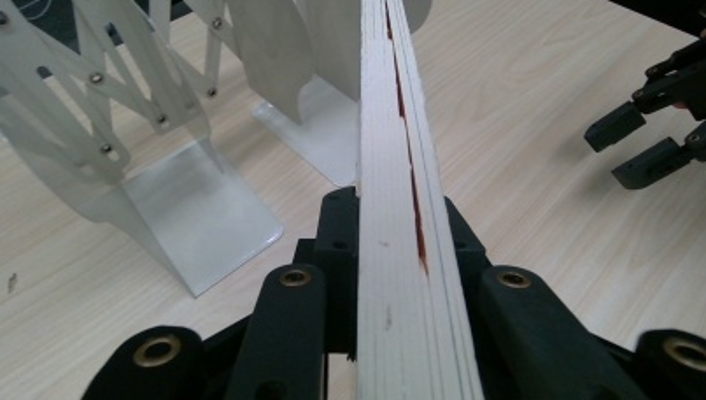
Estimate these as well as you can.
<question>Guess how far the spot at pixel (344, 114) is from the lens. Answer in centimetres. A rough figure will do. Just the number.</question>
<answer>38</answer>
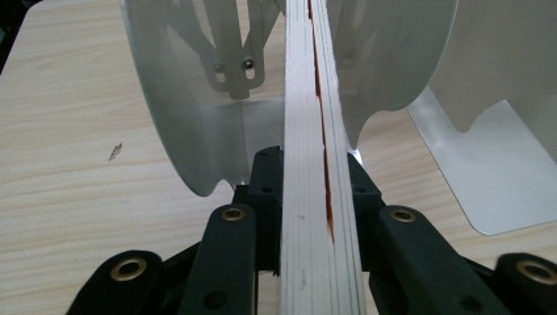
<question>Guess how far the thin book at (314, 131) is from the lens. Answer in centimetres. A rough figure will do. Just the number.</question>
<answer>9</answer>
